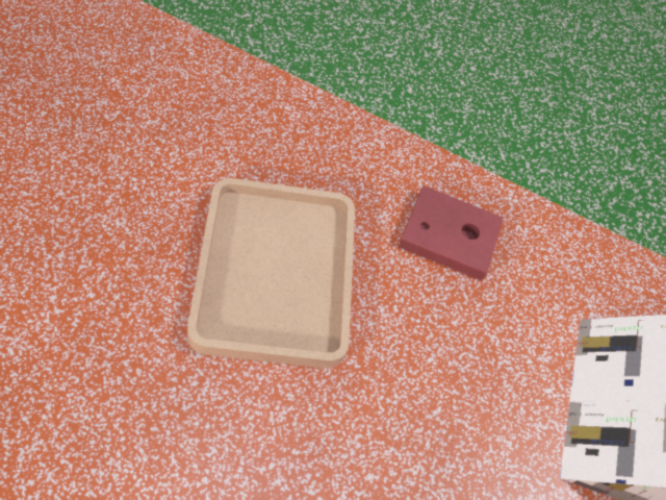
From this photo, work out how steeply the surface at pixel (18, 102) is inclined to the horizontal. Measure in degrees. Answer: 0 deg.
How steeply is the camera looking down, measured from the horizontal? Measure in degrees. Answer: 57 deg.
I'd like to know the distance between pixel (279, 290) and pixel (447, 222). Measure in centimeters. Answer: 14 cm.
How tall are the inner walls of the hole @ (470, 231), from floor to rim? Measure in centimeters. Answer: 1 cm.
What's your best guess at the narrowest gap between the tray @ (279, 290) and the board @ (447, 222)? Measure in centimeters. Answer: 4 cm.
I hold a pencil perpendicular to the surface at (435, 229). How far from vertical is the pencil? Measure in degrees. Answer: 0 deg.
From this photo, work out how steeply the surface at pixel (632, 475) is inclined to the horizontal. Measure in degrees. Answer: 44 deg.
